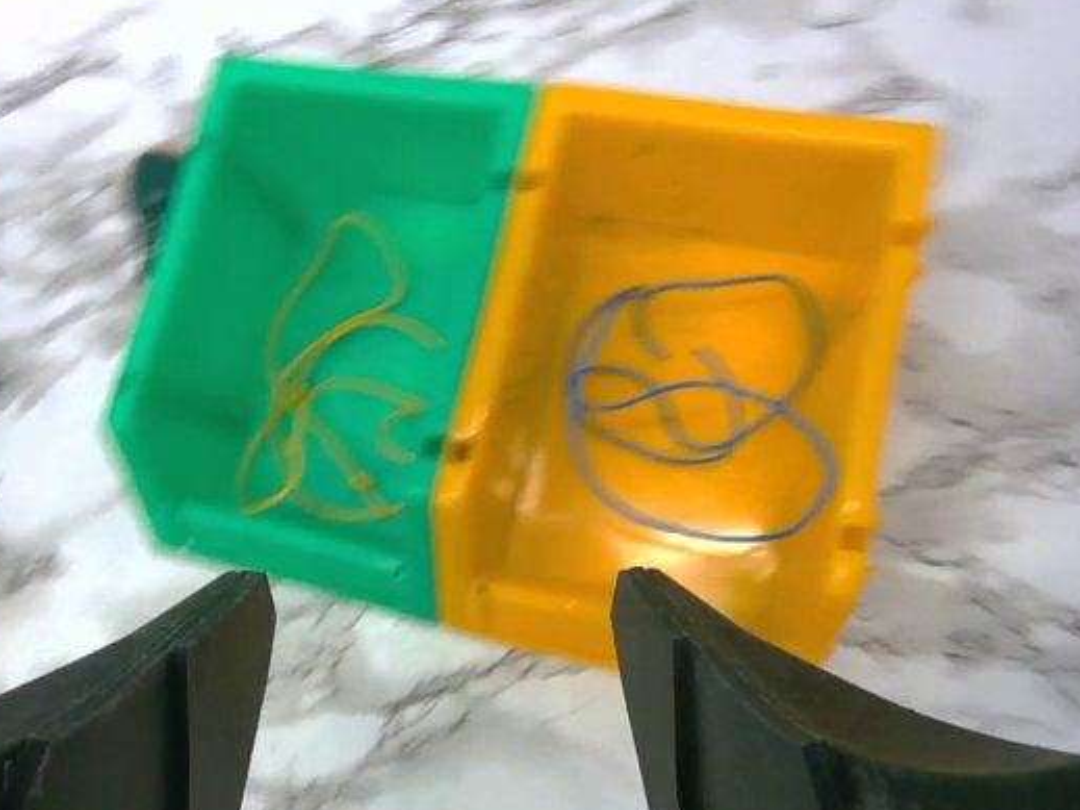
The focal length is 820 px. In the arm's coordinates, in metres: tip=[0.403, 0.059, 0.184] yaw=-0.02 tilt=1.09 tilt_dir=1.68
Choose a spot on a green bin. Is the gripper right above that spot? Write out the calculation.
Green bin: at (250, 207)
Spot straight below the gripper: (541, 614)
Offset right in the image ≈ -0.112 m
Offset up in the image ≈ 0.160 m
Image right, in the arm's axes = (cos(yaw), sin(yaw)) = (cos(-0.02), sin(-0.02)) = (1.000, -0.020)
Image up, in the arm's axes = (-sin(yaw), cos(yaw)) = (0.020, 1.000)
Move = offset right · image right + offset up · image up = -0.112 · (1.000, -0.020) + 0.160 · (0.020, 1.000) = (-0.109, 0.162) m
New position = tip + move = (0.403, 0.059) + (-0.109, 0.162) = (0.294, 0.221) m
Length of the move = √((-0.109)² + 0.162²) = 0.195 m
Lined up (within 0.02 m)? 0.195 ≥ 0.02, so no
